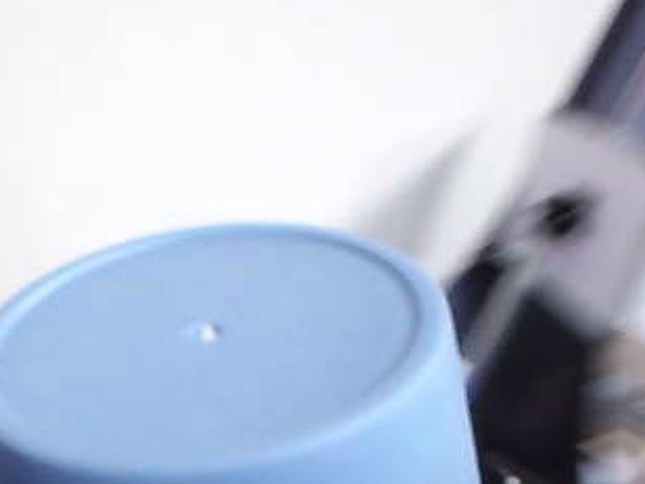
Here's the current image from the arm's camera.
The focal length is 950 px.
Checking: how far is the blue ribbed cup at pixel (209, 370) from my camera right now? ~97 mm
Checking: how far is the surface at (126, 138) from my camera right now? ~821 mm
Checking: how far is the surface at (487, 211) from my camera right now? ~1330 mm
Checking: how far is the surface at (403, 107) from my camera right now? ~1079 mm
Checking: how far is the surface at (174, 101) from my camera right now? ~840 mm
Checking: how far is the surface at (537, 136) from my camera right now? ~1118 mm
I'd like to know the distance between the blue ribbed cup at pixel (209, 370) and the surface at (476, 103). ~1117 mm
